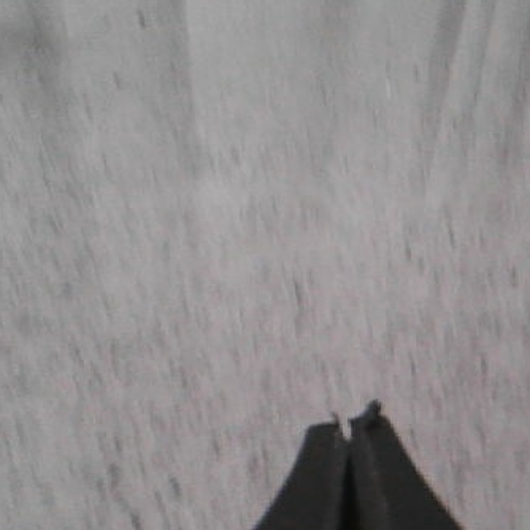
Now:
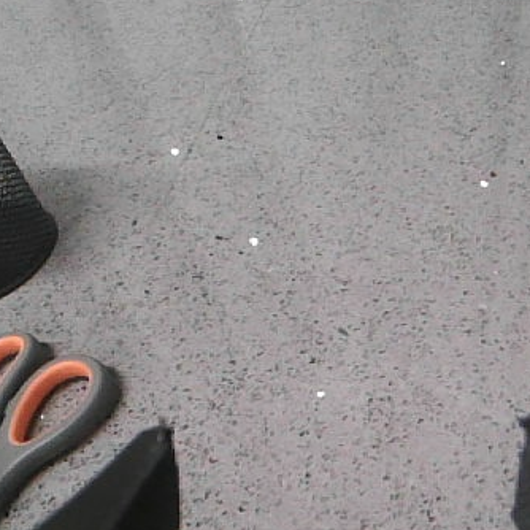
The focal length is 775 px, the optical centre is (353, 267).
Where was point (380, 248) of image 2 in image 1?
[287, 106]
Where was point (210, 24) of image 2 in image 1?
out of view
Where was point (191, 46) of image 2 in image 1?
out of view
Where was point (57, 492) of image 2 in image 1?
out of view
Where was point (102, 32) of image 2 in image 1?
out of view
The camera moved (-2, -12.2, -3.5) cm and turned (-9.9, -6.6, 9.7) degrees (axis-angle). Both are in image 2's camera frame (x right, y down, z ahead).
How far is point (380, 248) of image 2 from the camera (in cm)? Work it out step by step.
In image 1: (287, 106)
Lens distortion: small
With the camera's turn undone = (287, 106) rotated by (9.9, 6.6, -9.7) degrees = (336, -32)
Disparity in y = -32 − 248 = -280 px
Pixels from centre = -32 − 267 = -299 px
Depth = (focal length × move down − pixels from centre × move ahead) / disparity = (775 × (-12.2) − (-299) × (-3.5)) / (-280) = (-9455 − 1046.5) / (-280) = -10501.5 / (-280) = 37.5 cm
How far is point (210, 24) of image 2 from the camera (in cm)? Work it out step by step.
In image 1: out of view, so can't triangulate
Depth by eye ≈ 56.9 cm
